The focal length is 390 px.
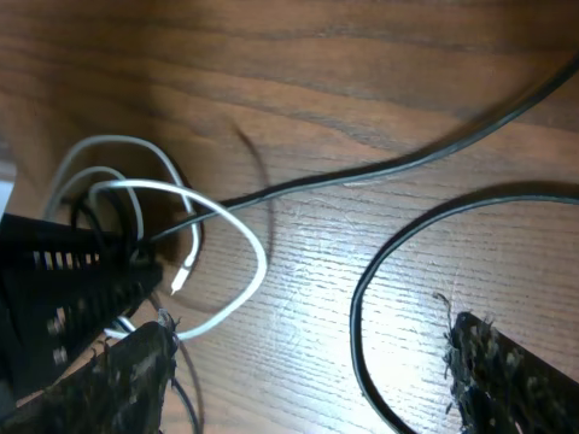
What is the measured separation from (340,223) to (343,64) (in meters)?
0.074

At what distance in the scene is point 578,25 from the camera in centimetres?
13.7

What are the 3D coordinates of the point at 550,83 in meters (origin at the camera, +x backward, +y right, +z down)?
(-0.143, 0.098, -0.050)

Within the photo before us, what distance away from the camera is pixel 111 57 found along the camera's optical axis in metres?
0.220

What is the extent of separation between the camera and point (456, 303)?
0.180 metres

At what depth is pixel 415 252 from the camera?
7.12 inches

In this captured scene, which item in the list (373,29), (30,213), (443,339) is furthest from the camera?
(30,213)

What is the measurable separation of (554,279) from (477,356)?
4.14 inches

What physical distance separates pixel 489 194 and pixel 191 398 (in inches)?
8.87

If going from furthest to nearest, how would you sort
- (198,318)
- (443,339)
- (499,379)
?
(198,318) → (443,339) → (499,379)

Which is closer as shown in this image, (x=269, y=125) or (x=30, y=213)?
(x=269, y=125)

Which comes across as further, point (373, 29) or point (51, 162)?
point (51, 162)

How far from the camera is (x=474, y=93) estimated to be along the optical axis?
0.509 ft

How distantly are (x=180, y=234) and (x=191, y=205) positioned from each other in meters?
0.021

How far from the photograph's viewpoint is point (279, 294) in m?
0.217

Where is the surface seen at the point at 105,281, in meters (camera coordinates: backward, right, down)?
(-0.198, -0.092, 0.032)

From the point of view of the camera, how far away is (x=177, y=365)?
0.263 meters

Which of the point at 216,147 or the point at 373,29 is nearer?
the point at 373,29

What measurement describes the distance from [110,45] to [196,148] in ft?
0.251

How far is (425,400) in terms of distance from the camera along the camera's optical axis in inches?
7.81

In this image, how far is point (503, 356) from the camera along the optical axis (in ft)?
0.238

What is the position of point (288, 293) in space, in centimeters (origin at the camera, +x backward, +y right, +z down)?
(-21.4, 0.0, 4.2)
